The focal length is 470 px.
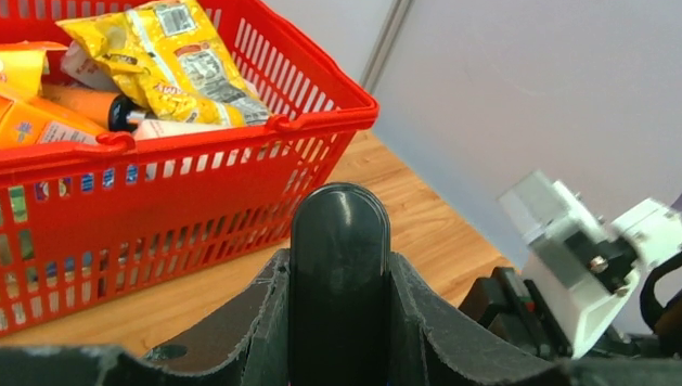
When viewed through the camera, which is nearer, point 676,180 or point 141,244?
point 141,244

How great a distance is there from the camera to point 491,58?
32.98 inches

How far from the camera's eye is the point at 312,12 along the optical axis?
2.696ft

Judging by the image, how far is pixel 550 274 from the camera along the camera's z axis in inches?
8.36

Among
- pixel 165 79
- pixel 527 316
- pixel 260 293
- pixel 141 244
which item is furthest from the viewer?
pixel 165 79

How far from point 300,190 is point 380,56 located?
530 mm

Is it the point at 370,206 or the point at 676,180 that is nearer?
the point at 370,206

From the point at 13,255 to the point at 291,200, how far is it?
0.950ft

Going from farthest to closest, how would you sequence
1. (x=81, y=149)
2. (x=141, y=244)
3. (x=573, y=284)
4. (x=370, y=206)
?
(x=141, y=244)
(x=81, y=149)
(x=573, y=284)
(x=370, y=206)

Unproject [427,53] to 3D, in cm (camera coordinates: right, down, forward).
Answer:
(17.1, -27.5, 93.0)

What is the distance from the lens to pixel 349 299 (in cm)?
12.2

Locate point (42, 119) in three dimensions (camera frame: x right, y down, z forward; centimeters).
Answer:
(-23.9, -5.9, 37.7)

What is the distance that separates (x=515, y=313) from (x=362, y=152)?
0.723 m

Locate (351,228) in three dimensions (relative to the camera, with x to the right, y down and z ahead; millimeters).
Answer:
(3, 9, 125)

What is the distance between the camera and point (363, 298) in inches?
4.80

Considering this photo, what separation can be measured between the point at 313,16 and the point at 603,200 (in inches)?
22.68

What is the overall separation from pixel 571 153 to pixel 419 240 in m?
0.290

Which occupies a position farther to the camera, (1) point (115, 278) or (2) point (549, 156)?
(2) point (549, 156)

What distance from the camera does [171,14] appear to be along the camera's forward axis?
584 millimetres

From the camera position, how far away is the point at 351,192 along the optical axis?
0.424 ft

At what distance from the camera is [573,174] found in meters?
0.773

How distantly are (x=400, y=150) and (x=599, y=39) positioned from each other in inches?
17.05

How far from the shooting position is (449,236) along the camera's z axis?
0.814 meters
